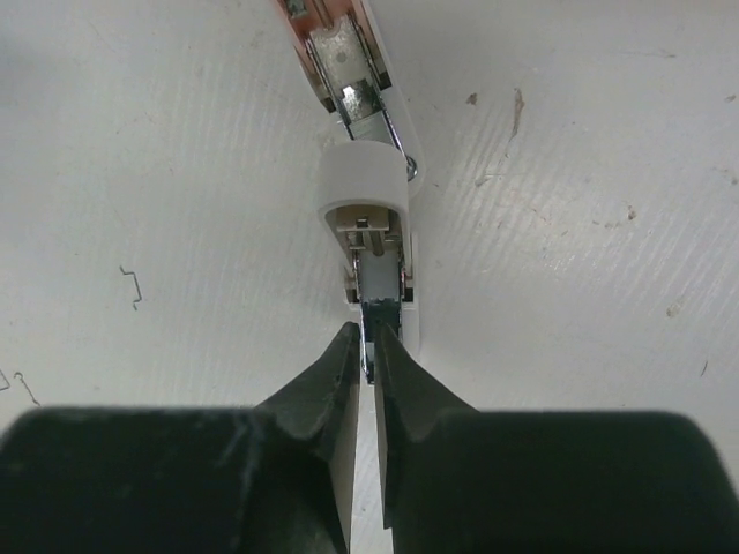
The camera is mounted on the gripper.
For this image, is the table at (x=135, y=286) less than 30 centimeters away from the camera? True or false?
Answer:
True.
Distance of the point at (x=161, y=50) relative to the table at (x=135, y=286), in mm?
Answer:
93 millimeters.
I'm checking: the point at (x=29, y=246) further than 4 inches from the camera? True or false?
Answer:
True.
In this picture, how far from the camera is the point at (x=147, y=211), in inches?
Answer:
7.0 inches.
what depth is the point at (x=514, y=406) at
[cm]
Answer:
19.1 centimeters.
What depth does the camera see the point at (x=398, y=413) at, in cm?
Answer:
7.7 centimeters.
